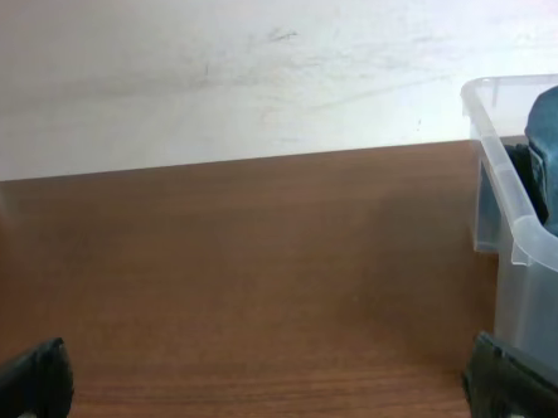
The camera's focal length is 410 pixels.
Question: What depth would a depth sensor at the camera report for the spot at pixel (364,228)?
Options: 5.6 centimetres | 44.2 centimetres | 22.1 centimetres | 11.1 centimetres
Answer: 44.2 centimetres

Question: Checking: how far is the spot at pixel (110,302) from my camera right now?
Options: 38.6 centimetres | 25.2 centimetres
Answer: 38.6 centimetres

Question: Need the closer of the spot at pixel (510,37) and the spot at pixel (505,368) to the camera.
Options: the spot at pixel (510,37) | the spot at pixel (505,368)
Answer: the spot at pixel (505,368)

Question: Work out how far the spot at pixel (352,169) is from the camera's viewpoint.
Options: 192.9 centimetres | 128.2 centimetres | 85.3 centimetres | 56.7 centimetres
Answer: 56.7 centimetres

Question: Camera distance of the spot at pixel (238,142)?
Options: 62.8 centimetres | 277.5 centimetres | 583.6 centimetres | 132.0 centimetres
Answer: 62.8 centimetres

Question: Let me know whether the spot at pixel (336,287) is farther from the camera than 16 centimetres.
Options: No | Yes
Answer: Yes

